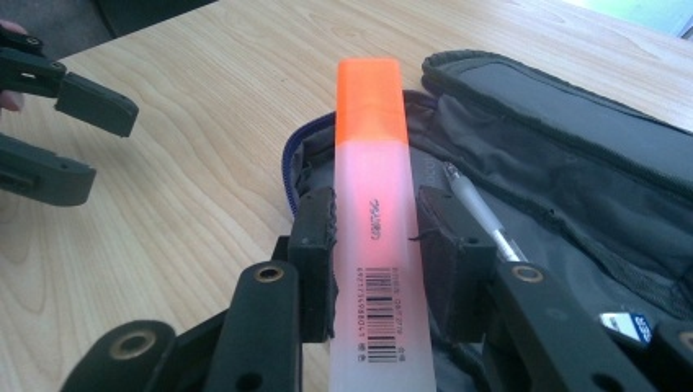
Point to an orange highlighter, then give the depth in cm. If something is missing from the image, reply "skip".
(371, 187), 9.6 centimeters
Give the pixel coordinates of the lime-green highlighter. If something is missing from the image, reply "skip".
skip
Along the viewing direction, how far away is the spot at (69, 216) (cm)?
21.9 centimeters
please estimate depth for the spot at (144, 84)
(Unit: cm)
30.4 centimeters
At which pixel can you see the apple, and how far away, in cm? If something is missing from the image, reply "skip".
skip
